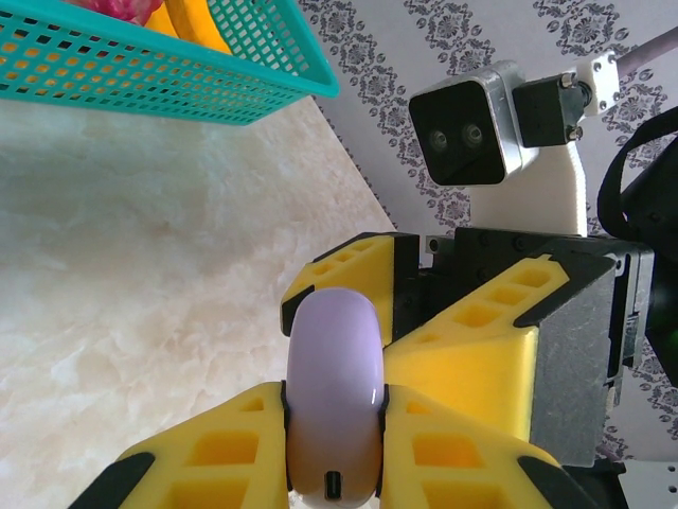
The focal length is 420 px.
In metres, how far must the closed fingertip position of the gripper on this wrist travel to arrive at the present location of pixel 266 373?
0.242

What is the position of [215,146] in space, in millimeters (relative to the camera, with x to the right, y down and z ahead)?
(-113, -108, 404)

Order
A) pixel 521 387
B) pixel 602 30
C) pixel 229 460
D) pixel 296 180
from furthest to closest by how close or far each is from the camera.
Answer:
pixel 602 30
pixel 296 180
pixel 521 387
pixel 229 460

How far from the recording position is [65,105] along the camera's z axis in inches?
11.40

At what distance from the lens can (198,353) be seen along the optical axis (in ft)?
0.942

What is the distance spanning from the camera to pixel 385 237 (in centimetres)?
19.1

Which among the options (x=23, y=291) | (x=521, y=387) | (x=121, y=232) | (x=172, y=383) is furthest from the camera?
(x=121, y=232)

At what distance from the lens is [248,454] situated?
0.069m

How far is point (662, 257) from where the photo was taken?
0.186 meters

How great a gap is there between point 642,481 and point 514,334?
0.403m

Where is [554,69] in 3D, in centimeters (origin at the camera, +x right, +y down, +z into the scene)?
(30.2, -25.6, 56.0)

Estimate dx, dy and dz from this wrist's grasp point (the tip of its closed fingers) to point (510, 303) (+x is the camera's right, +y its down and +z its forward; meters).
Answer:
(0.048, -0.022, 0.020)

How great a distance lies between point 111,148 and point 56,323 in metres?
0.144

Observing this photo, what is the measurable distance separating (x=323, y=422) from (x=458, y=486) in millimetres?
26

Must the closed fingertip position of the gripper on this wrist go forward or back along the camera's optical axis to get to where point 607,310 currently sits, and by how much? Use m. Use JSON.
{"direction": "forward", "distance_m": 0.021}

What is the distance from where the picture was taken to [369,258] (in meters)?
0.181

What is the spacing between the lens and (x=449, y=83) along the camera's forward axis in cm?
15.8

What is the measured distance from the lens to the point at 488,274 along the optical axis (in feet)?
0.569

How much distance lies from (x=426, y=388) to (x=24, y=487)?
19.7cm

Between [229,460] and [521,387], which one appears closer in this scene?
[229,460]

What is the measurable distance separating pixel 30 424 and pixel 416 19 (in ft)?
2.165

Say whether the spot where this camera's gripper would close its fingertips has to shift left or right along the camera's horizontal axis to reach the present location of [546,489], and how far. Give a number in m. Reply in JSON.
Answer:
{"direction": "right", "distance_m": 0.031}

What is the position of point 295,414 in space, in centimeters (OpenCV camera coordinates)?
(-0.7, 3.0, 8.0)

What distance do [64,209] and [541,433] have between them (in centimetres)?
28.2

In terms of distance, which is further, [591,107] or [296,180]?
[296,180]

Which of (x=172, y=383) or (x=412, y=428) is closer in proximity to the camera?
(x=412, y=428)

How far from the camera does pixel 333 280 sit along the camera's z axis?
17.2cm
